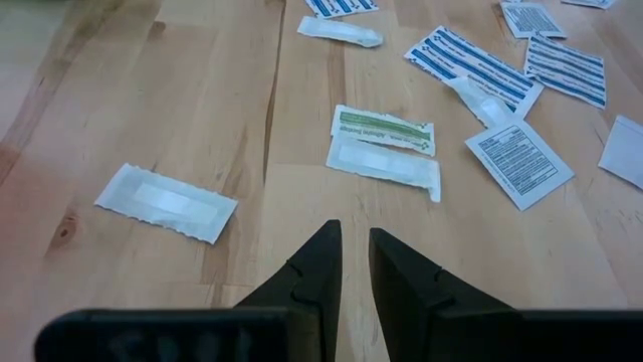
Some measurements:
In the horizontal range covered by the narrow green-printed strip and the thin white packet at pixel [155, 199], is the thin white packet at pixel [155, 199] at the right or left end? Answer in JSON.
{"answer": "left"}
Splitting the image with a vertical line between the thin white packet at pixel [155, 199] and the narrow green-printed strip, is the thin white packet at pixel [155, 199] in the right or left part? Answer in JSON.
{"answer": "left"}
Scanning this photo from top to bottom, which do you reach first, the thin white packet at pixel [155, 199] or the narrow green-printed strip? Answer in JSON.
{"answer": "the narrow green-printed strip"}
